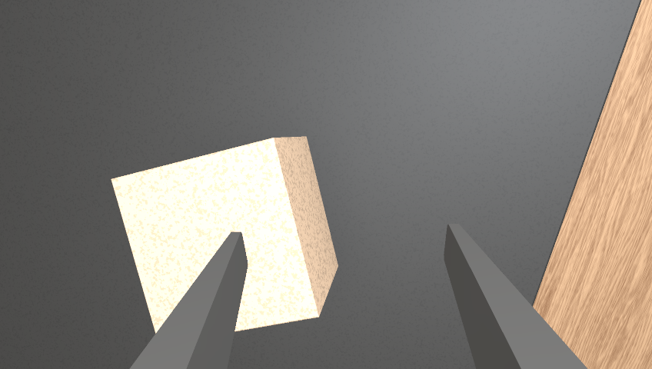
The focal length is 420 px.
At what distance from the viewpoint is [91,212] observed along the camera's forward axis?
37.0cm

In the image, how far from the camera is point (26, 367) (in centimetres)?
40.0

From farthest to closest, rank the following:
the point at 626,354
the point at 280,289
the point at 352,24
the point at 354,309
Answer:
the point at 626,354 → the point at 354,309 → the point at 352,24 → the point at 280,289

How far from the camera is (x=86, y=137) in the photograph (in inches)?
14.25

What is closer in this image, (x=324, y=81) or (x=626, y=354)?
(x=324, y=81)

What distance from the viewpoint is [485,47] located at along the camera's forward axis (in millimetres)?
306

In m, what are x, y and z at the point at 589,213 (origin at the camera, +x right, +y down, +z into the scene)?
(0.580, 0.064, 0.919)

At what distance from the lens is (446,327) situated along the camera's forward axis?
0.335 m

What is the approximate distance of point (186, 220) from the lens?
251mm

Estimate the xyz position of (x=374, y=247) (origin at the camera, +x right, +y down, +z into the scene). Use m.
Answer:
(0.039, 0.051, 0.336)

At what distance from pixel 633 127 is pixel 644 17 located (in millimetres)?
226

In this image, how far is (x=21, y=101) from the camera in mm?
367

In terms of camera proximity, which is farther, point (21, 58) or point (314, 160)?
point (21, 58)

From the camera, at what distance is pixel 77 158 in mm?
366

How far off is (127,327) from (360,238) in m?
0.230

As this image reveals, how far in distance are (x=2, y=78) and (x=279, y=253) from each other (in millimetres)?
315

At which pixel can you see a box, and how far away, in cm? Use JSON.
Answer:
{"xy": [224, 202], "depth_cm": 24.6}

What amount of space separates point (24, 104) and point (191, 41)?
16.5 cm
